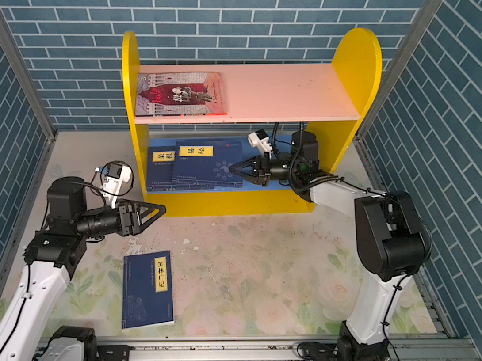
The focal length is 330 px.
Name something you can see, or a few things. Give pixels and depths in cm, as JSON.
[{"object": "Hamlet picture book", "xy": [168, 94], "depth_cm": 73.8}]
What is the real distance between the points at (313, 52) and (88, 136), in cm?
85.5
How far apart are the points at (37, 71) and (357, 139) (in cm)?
119.7
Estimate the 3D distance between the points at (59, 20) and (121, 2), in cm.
19.8
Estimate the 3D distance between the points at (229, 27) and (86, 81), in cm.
51.7
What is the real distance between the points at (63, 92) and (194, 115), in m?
0.667
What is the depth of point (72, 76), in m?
1.104
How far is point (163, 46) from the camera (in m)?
1.017
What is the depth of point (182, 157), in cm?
89.3
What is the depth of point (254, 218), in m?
1.007
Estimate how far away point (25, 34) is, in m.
0.993
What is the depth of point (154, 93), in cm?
74.1
